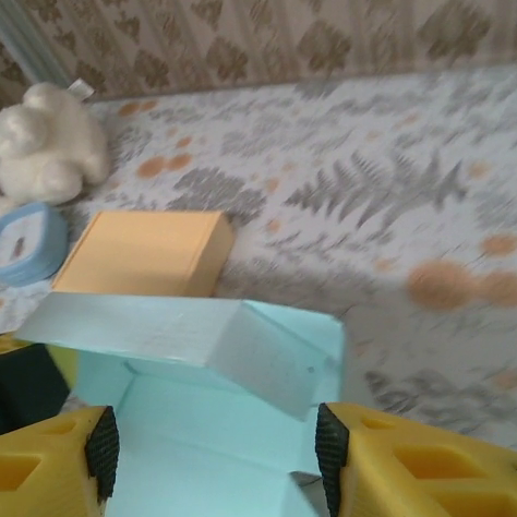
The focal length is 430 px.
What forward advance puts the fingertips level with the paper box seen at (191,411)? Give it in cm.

14.8

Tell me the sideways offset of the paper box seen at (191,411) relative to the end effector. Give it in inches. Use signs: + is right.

-0.6

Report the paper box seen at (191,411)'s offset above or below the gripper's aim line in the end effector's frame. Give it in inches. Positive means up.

-5.6

